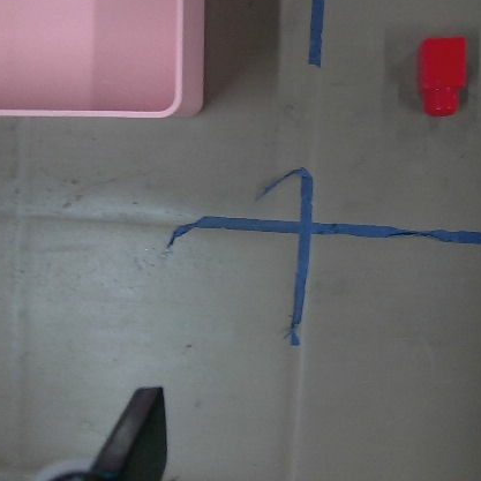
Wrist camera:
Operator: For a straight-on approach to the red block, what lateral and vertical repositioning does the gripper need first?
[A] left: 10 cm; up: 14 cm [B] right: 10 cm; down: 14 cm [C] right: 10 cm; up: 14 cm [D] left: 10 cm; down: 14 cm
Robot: C
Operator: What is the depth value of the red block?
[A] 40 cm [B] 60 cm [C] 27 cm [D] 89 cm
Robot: A
